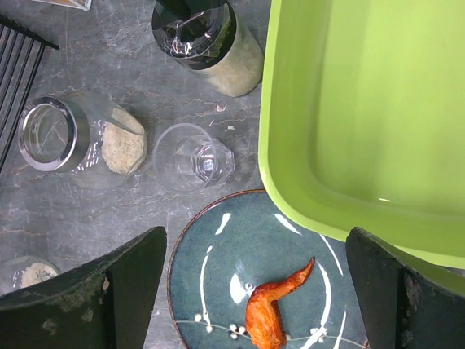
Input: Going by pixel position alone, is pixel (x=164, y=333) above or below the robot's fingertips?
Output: Below.
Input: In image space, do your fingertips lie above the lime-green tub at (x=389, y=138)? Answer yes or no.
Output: No.
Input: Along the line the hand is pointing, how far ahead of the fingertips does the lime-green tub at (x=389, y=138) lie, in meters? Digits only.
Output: 0.151
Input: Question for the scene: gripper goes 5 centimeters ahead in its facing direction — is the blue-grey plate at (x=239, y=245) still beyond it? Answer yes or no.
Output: Yes.
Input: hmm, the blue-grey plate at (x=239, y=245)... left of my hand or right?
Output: left
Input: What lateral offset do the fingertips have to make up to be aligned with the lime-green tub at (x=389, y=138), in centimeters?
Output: right: 12.8
